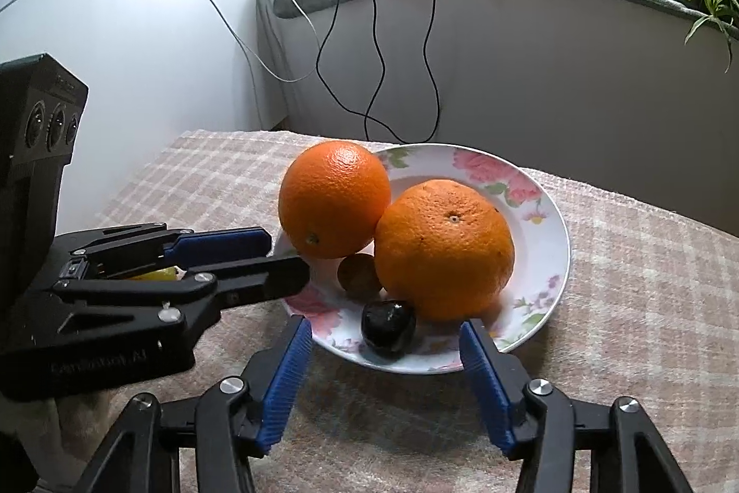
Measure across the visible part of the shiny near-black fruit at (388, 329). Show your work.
True span ≈ 2.4 cm
Endpoints: (361, 329), (415, 329)
Span in the image = 415 − 361 = 54 px
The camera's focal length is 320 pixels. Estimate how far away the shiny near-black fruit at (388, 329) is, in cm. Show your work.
Distance = focal length × true span ÷ span in the image = 320 × 2.4 ÷ 54 = 14.2 cm
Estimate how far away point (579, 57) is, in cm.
36.6
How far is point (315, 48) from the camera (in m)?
0.543
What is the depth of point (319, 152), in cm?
16.8
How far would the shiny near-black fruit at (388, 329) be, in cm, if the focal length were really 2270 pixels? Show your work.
Distance = focal length × true span ÷ span in the image = 2270 × 2.4 ÷ 54 = 100.9 cm
